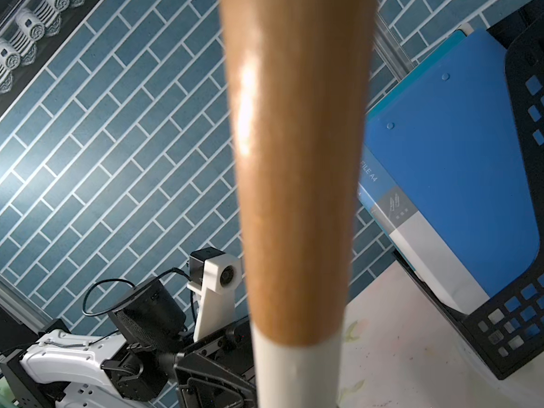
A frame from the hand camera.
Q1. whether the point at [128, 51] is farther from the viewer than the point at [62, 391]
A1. Yes.

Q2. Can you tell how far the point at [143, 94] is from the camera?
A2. Roughly 0.738 meters.

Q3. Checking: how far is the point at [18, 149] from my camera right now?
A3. Roughly 0.749 meters.

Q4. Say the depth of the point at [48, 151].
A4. Roughly 0.751 meters.

